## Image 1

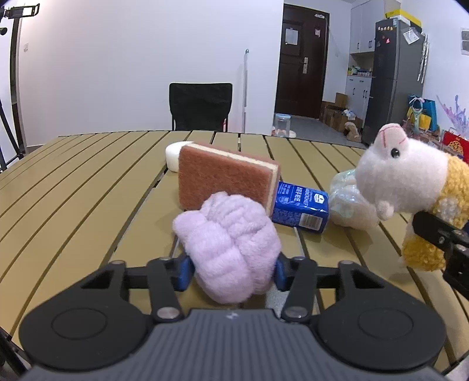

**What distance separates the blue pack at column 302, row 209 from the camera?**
about 0.213 meters

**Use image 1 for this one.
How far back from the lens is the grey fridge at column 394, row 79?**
about 1.767 meters

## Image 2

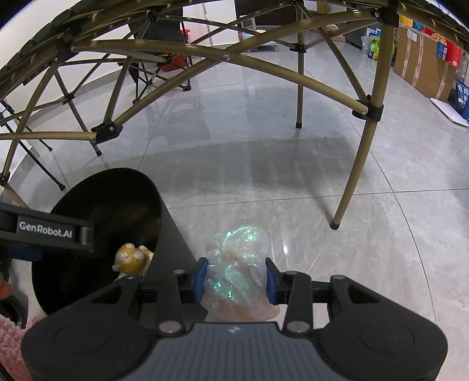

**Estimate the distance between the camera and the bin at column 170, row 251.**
about 0.219 meters

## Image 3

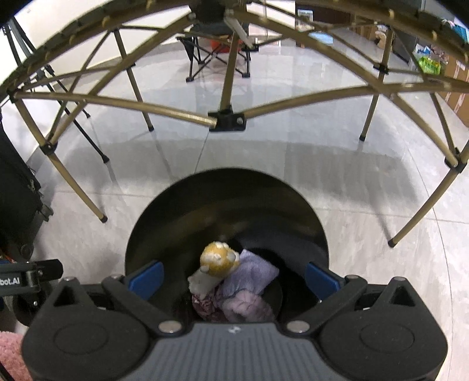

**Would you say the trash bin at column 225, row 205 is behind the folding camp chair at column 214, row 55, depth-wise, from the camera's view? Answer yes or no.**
no

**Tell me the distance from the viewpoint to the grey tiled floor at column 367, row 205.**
about 0.546 meters

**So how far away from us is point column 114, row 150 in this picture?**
about 0.764 meters

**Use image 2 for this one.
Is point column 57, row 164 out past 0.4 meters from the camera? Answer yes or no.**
yes

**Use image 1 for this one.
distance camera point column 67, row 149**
about 0.426 meters

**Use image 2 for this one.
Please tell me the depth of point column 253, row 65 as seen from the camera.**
about 0.205 meters

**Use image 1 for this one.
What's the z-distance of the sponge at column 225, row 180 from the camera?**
about 0.195 meters

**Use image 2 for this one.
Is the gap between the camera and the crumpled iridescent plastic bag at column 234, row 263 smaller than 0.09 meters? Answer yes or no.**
no

